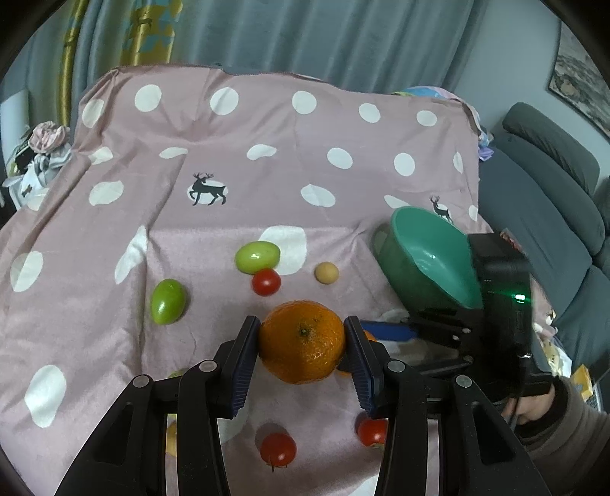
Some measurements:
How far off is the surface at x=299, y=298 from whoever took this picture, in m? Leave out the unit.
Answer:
0.262
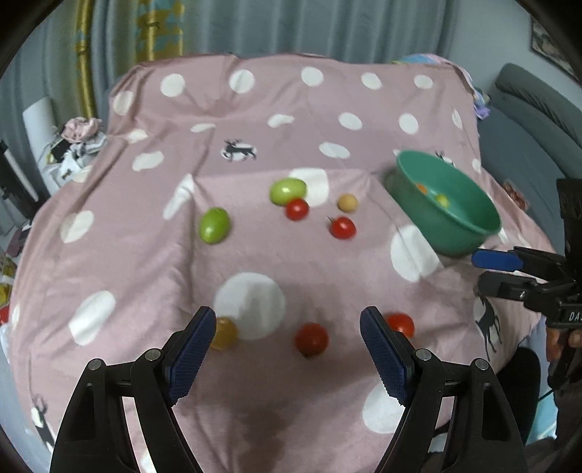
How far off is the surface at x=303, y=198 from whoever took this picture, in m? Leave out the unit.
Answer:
0.304
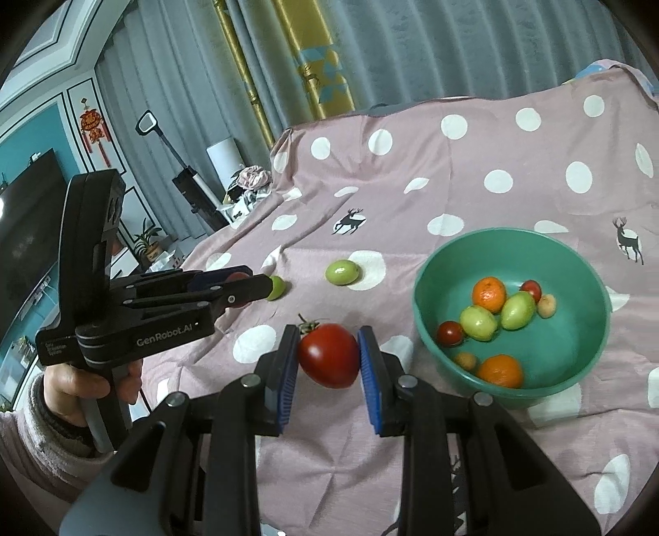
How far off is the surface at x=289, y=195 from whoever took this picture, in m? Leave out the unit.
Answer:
0.758
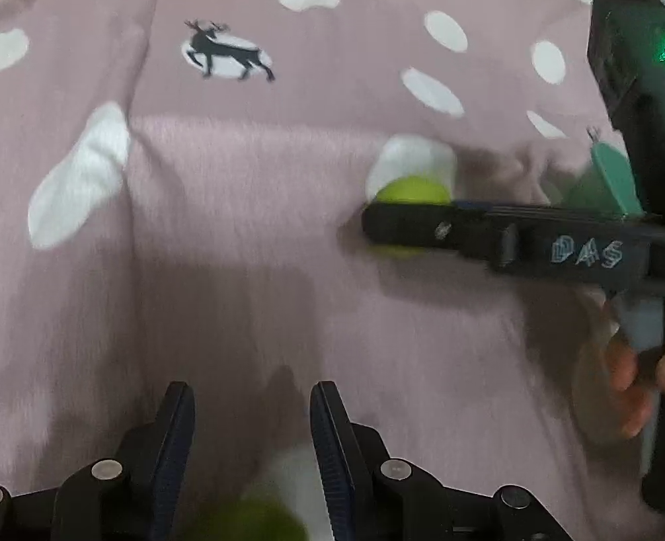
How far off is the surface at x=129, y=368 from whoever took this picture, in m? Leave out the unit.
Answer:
0.109
